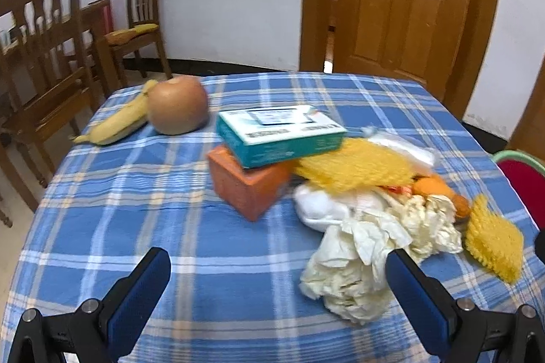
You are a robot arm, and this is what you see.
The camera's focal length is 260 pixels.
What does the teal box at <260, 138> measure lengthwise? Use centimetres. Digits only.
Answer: 9.5
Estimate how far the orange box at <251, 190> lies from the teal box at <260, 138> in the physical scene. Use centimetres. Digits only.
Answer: 3.7
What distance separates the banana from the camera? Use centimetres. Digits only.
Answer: 26.7
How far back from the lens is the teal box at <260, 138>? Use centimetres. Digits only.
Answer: 16.2
